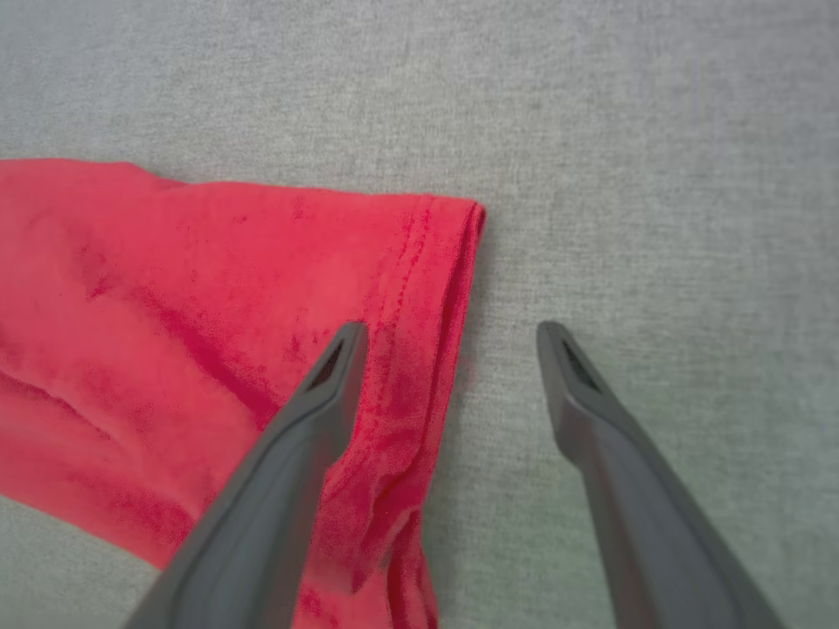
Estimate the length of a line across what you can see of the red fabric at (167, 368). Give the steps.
True span ≈ 13.0 cm
Opposite edges: (147, 560), (187, 184)
Apparent span = √((187 - 147)² + (560 - 184)²) = 378 px
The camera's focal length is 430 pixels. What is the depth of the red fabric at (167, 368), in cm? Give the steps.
Depth = focal length × true span / apparent span = 430 × 13.0 / 378 = 14.8 cm
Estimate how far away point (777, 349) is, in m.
0.104
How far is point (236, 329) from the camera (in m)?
0.141
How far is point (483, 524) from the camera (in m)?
0.116
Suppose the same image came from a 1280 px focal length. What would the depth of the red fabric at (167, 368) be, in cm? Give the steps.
Depth = focal length × true span / apparent span = 1280 × 13.0 / 378 = 44.0 cm
